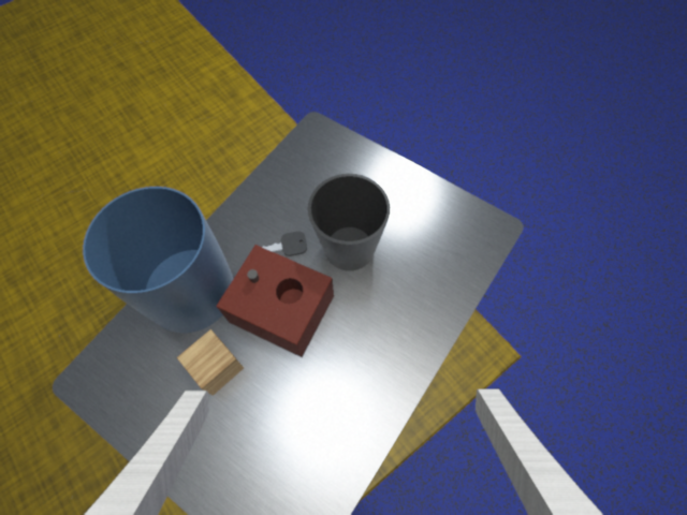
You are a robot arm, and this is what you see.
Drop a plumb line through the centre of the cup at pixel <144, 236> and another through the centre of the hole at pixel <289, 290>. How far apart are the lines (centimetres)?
11 centimetres.

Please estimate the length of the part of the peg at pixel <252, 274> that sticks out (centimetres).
1 centimetre.

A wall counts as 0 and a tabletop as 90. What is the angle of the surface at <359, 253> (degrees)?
8°.

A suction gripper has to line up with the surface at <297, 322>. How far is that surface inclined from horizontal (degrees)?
0°.

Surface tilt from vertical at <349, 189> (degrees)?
8°.

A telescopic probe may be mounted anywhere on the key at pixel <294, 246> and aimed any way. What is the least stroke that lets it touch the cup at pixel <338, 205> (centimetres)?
2 centimetres.

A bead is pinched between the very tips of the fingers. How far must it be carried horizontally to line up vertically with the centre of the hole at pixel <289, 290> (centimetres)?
14 centimetres.

